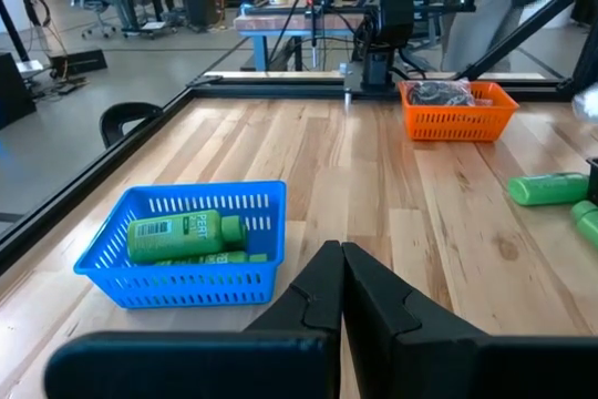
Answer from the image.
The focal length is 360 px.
The physical length of the green Pert bottle located at <182, 236> comes to roughly 10.0 centimeters.
A gripper closing on the green Pert bottle located at <182, 236> needs an opening of about 3.7 centimeters.
Along the camera's viewing axis, the green Pert bottle located at <182, 236> is 30.8 centimeters out.
Depth-wise, of the blue basket located at <143, 286> and the orange basket located at <435, 122>, the nearer is the blue basket.
